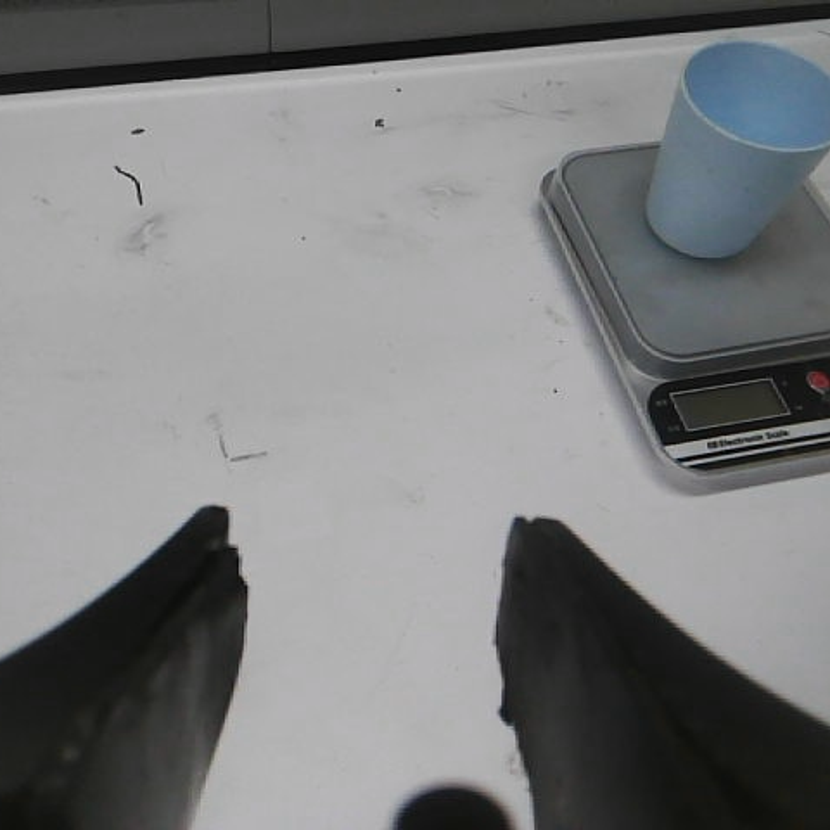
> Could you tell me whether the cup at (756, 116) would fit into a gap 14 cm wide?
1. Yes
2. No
1
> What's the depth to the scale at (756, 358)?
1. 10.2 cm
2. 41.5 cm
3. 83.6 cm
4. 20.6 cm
2
